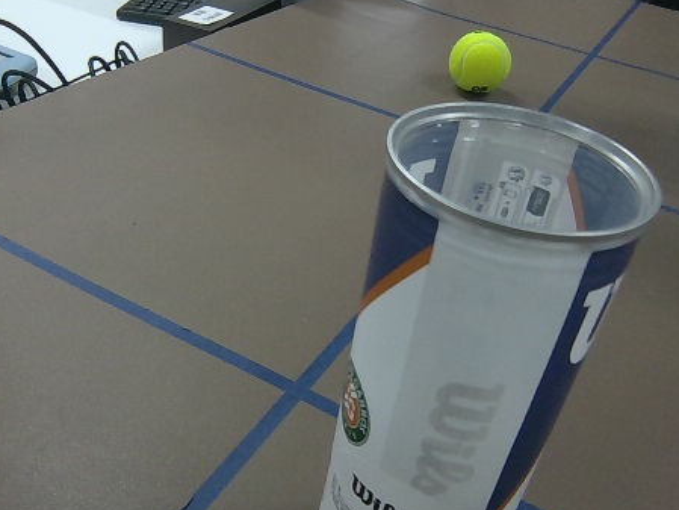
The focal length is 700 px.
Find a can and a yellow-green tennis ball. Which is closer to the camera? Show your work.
Can: at (501, 224), depth ≈ 17.3 cm
Yellow-green tennis ball: at (478, 55), depth ≈ 77.9 cm
Depths: 17.3 < 77.9
Closer: can
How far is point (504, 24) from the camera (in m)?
1.05
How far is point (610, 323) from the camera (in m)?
0.49
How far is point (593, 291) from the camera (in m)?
0.19
